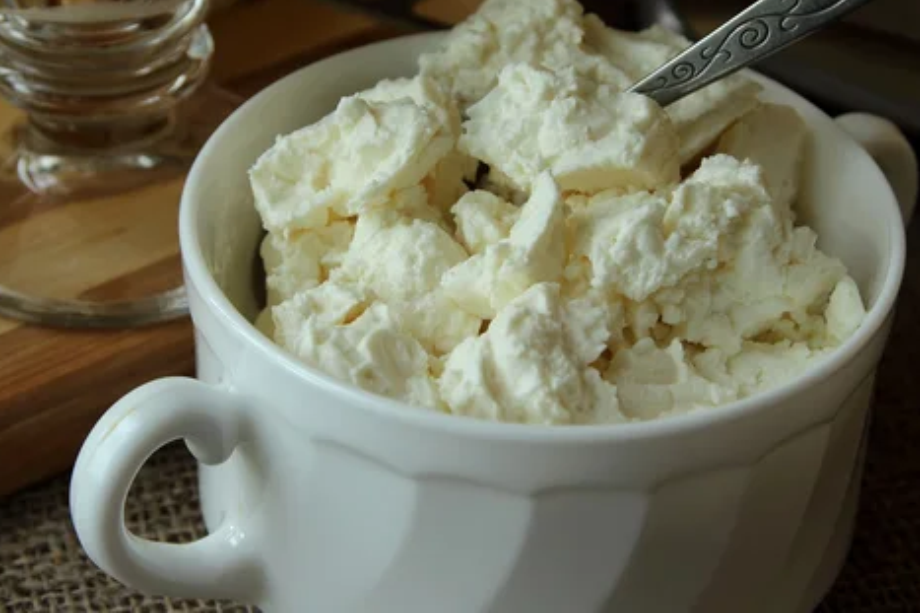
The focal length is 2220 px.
<question>Would the bowl handle at pixel x=119, y=472 go between two walls 50 millimetres apart?</question>
<answer>Yes</answer>
<question>In this image, which is closer: the glass base or the bowl handle at pixel x=119, y=472? Reply in plain English.</question>
<answer>Going with the bowl handle.</answer>
<question>Between the glass stem and the cottage cheese at pixel x=546, y=229, which is nearer the lens? Reply in plain English.</question>
<answer>That's the cottage cheese.</answer>
